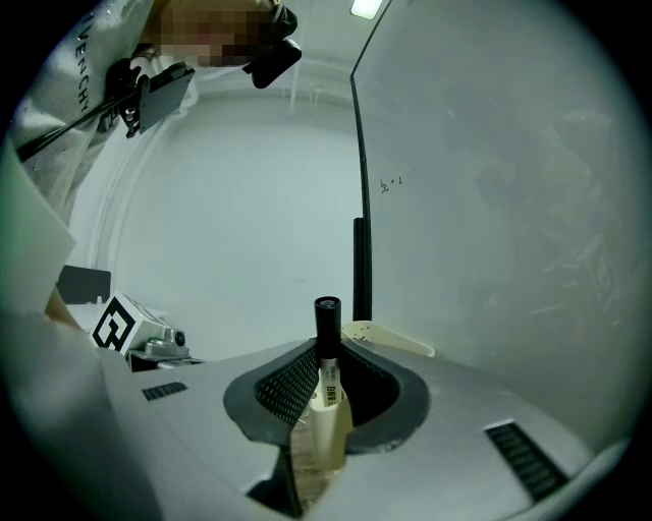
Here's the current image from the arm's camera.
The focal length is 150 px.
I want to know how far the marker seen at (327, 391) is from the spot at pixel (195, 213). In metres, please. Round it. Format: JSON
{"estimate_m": 1.67}
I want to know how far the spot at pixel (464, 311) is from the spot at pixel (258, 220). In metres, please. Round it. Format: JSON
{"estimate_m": 1.42}
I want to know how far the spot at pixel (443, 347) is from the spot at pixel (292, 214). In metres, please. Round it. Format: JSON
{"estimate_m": 1.39}
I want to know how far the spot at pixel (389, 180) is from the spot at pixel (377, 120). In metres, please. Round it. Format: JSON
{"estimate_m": 0.14}
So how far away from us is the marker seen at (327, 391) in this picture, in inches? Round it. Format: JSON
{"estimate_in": 4}
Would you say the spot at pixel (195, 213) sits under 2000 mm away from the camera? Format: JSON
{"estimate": true}
